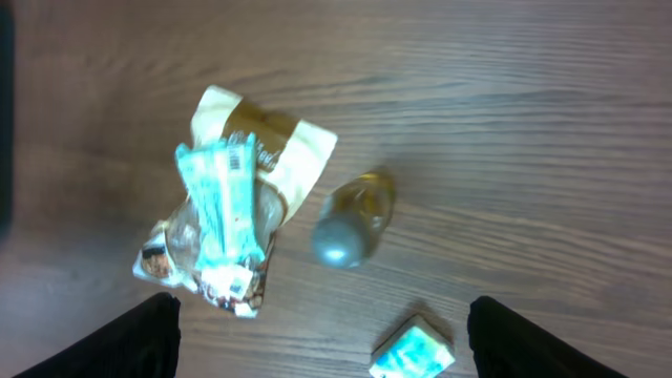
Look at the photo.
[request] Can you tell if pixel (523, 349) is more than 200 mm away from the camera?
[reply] no
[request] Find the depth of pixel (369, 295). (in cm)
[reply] Somewhere near 36.0 cm.
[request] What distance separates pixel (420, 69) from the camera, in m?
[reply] 0.327 m, roughly.
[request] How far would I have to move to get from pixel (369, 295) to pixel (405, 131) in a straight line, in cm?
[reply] 17.4 cm
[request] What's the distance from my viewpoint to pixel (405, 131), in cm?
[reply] 33.6 cm.
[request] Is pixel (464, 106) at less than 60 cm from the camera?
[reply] yes
